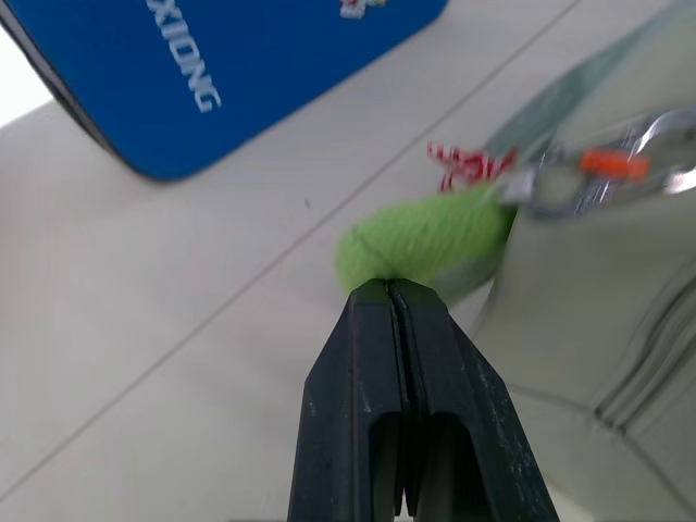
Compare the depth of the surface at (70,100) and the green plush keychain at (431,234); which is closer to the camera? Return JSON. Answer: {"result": "green plush keychain at (431,234)"}
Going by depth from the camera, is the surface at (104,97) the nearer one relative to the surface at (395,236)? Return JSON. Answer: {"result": false}
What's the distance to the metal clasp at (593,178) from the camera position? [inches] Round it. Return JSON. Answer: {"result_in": 3}
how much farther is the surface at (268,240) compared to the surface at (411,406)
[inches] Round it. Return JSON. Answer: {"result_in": 9}
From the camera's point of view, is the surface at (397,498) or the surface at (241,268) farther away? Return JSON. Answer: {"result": "surface at (241,268)"}
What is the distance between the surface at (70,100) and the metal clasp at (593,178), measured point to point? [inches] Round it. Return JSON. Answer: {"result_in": 12}
